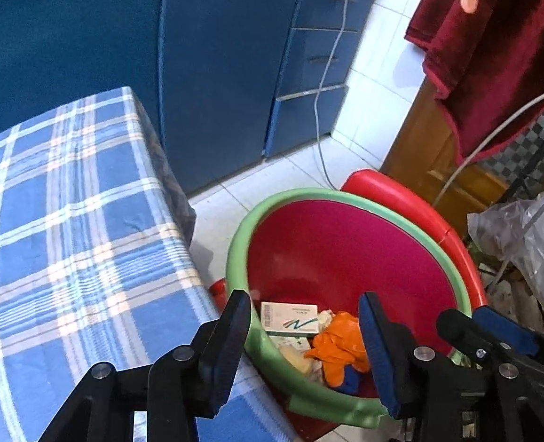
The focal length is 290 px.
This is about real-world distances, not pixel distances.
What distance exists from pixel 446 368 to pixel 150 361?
0.136 metres

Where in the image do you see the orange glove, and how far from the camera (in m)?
(336, 347), 0.372 m

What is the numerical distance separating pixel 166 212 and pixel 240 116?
0.686 m

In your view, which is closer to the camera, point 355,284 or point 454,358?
point 454,358

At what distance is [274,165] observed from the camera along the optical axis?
1076 millimetres

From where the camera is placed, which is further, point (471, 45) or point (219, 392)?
point (471, 45)

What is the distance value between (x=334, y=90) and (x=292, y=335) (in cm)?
92.9

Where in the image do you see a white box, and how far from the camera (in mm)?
[290,317], 424 mm

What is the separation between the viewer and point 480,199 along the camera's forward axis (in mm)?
785

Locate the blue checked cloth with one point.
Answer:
[55, 230]

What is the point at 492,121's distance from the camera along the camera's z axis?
22.83 inches

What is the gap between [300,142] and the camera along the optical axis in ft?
3.673

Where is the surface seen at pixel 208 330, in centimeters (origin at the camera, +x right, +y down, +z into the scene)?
(-2.2, 3.6, 9.1)

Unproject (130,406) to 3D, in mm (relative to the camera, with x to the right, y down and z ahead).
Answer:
(-45, 55, 67)

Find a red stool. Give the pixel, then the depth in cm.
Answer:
(407, 201), 34.1 cm

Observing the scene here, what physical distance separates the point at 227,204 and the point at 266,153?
0.809 feet

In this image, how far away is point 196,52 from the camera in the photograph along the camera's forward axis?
21.88 inches

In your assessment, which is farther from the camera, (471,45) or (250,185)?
(250,185)

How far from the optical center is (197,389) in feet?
0.225

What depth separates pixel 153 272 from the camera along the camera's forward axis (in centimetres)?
16.3

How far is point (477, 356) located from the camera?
0.108 metres
